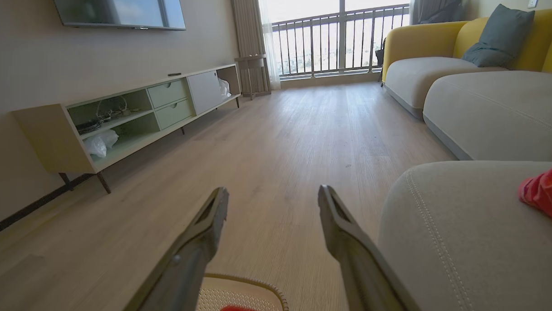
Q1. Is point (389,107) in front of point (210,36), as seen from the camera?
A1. yes

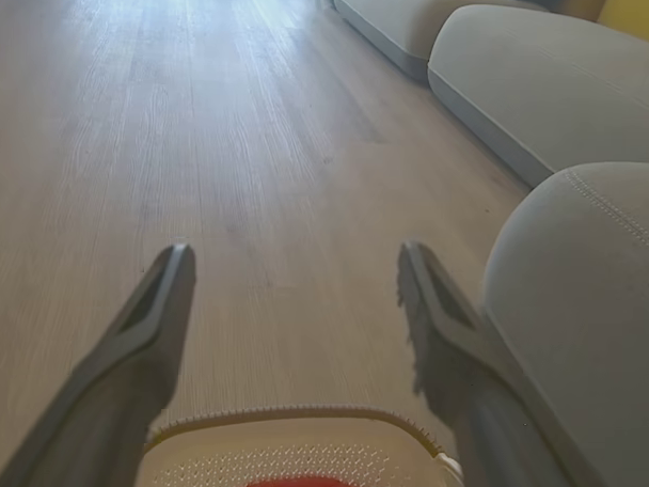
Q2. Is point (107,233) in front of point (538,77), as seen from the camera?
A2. yes

